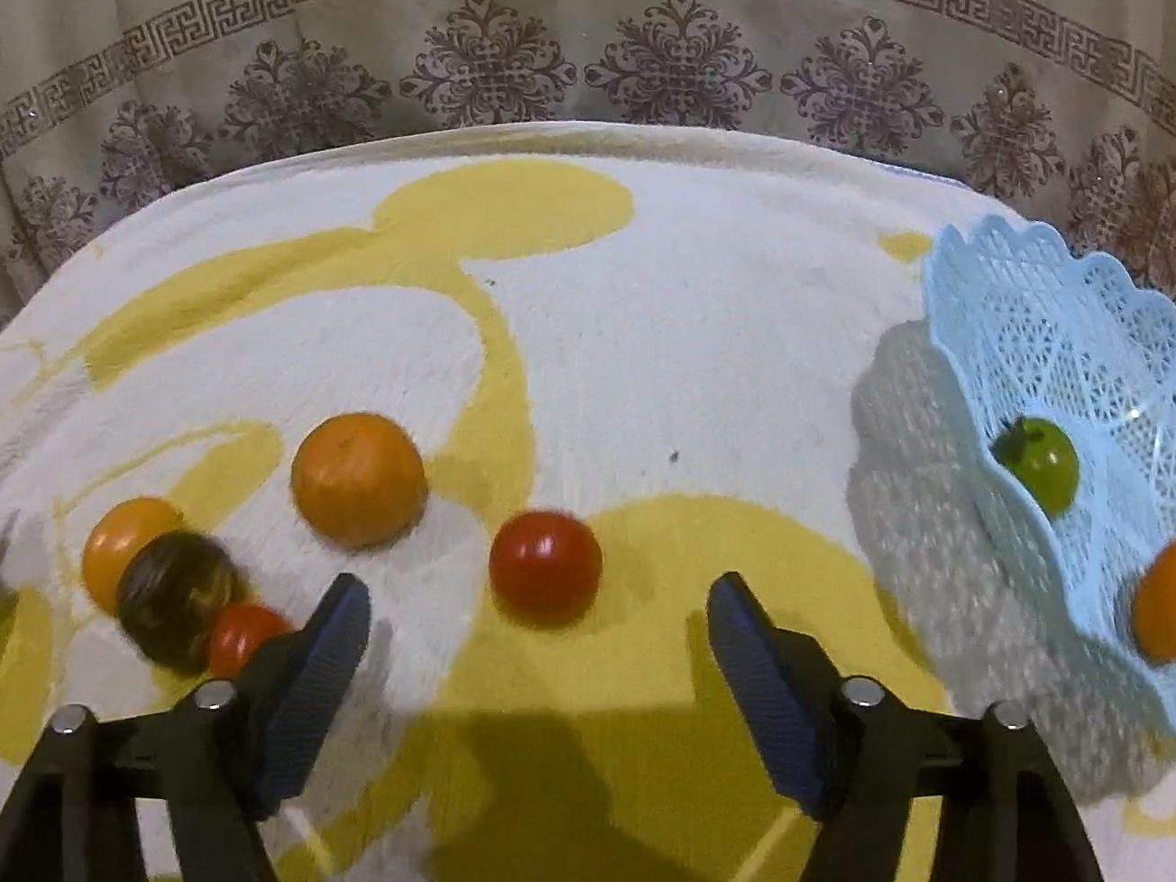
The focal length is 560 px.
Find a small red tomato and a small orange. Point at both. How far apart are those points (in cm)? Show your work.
Small red tomato: pixel (542, 554), depth ~ 12.8 cm
Small orange: pixel (357, 476), depth ~ 14.4 cm
Difference in the image plane ~ 5.2 cm
Depth difference = 14.4 - 12.8 = 1.6 cm
Distance = sqrt(difference in the image plane**2 + depth difference**2) = sqrt(5.2**2 + 1.6**2) = 5.4 cm
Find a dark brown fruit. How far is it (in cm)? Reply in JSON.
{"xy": [181, 578], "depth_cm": 12.2}
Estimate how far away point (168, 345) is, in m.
0.232
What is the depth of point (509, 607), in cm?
13.4
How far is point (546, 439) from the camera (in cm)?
17.9
